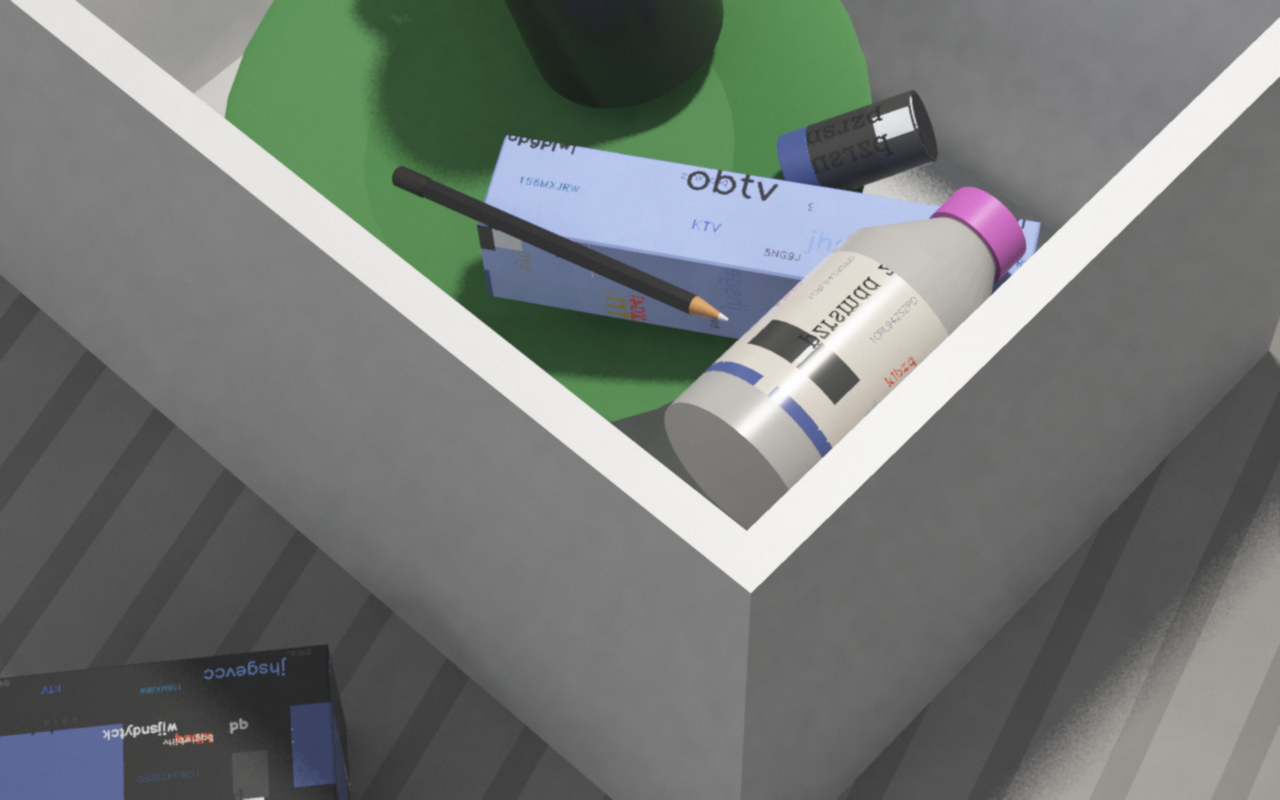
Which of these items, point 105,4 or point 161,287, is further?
point 105,4

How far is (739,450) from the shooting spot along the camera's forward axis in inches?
33.16

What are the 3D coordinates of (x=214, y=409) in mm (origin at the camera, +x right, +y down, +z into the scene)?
(-150, 3, 991)

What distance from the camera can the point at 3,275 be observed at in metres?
1.073

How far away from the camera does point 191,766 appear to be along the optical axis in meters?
0.897

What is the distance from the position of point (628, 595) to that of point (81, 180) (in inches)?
9.82

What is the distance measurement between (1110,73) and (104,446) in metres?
0.389

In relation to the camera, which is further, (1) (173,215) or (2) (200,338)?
(2) (200,338)

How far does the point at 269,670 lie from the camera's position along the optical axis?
3.001 feet

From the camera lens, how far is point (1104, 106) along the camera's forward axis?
100.1cm

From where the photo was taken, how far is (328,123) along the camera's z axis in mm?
1025

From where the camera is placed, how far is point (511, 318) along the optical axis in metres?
0.991

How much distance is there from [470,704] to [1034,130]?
0.980 feet

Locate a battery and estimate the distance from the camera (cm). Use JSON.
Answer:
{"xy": [860, 145], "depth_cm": 95.8}

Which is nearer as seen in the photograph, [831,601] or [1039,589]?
[831,601]

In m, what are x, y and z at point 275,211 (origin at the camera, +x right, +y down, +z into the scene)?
(-0.106, -0.055, 0.819)

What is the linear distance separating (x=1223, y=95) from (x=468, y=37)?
1.034 feet

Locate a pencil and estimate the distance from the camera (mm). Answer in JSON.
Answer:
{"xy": [553, 243], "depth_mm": 917}

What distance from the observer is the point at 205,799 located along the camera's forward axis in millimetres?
891
